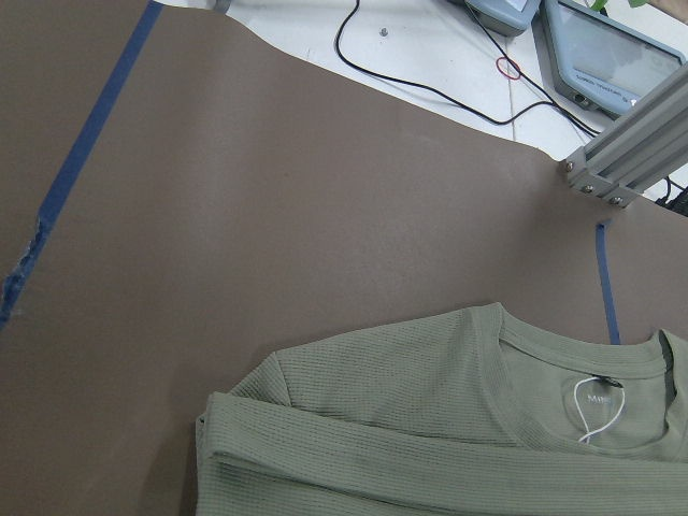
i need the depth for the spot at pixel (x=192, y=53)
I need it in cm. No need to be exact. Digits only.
36
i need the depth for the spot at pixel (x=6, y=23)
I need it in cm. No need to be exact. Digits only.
31
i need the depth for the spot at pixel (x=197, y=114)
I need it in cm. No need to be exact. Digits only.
34
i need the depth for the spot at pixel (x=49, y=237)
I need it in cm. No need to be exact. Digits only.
26
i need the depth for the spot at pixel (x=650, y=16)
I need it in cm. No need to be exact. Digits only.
98
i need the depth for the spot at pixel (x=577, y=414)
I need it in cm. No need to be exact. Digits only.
34
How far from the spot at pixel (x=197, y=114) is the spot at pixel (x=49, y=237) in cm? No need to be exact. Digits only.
13
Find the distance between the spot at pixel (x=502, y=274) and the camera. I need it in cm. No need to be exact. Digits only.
37
